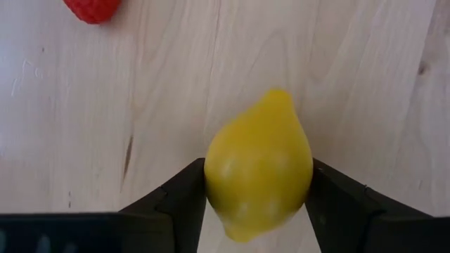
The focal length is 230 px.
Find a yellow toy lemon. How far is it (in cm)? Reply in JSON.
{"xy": [258, 162], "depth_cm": 7.5}
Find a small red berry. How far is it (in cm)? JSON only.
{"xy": [94, 10], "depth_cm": 10.8}
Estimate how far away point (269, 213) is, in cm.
7.6
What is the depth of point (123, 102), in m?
0.125
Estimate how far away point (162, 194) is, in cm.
6.9
